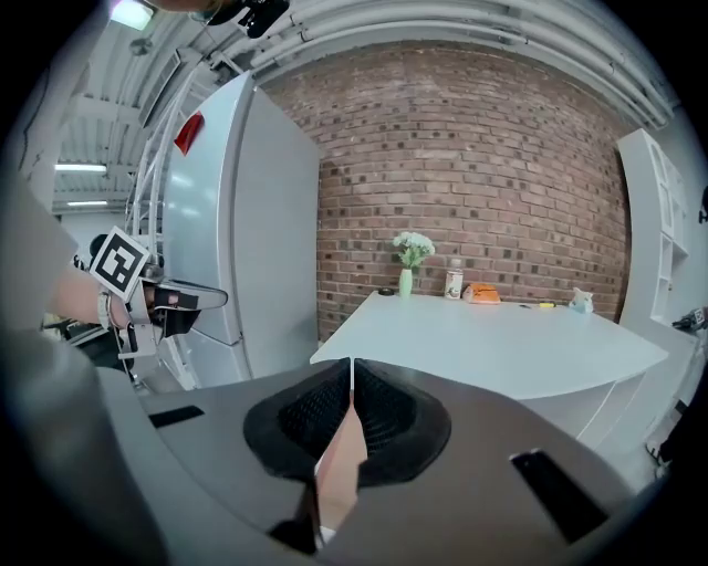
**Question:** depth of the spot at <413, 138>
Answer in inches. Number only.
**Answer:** 26

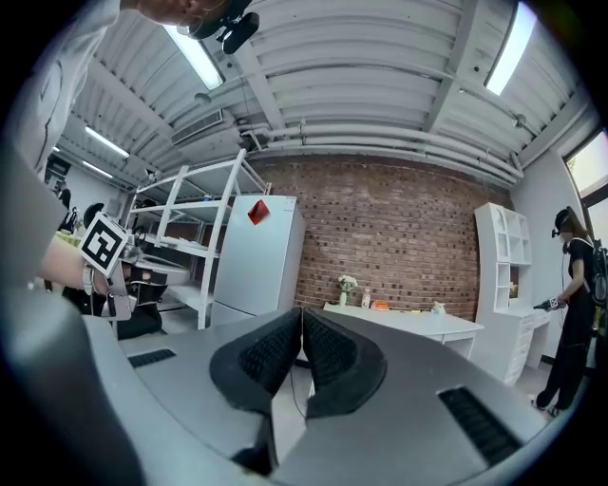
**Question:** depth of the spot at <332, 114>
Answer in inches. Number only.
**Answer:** 57

